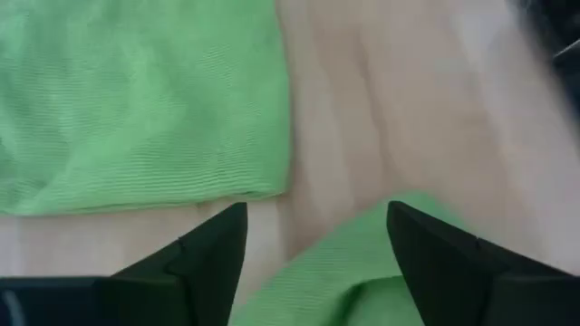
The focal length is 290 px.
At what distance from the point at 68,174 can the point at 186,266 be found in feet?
0.57

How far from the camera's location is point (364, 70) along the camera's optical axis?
19.2 centimetres

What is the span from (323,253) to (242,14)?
0.546 feet

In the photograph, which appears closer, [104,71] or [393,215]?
[393,215]

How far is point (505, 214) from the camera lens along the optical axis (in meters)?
0.16

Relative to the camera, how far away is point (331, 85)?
0.19 m

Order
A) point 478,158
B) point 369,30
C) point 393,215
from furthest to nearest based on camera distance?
point 369,30
point 478,158
point 393,215

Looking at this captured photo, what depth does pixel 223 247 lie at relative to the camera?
0.259ft

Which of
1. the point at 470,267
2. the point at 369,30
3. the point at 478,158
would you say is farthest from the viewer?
the point at 369,30

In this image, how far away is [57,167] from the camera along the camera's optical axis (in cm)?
18.8

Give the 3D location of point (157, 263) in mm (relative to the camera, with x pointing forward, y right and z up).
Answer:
(62, -29, -21)

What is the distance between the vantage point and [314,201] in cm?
17.3

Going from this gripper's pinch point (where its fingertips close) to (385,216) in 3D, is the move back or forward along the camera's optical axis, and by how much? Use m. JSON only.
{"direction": "forward", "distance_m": 0.046}

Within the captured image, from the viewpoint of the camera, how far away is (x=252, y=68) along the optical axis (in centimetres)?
19.5

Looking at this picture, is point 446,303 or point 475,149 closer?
point 446,303

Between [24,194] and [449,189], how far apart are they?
262mm

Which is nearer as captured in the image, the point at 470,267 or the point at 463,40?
the point at 470,267

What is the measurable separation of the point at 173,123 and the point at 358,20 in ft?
0.47

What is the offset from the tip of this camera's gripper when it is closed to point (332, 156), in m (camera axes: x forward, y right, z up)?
(0.069, 0.014, 0.025)

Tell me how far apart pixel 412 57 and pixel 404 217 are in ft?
0.46

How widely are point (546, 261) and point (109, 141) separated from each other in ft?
0.87

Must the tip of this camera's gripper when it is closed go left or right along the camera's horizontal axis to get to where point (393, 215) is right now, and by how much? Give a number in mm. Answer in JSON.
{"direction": "right", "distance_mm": 25}

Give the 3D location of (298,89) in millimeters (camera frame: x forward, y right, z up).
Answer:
(192, 4, 50)

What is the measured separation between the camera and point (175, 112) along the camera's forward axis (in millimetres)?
183

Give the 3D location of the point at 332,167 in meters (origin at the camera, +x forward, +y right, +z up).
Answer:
(0.177, 0.024, -0.001)

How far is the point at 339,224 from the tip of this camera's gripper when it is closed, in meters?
0.06

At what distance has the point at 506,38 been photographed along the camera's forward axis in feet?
0.63
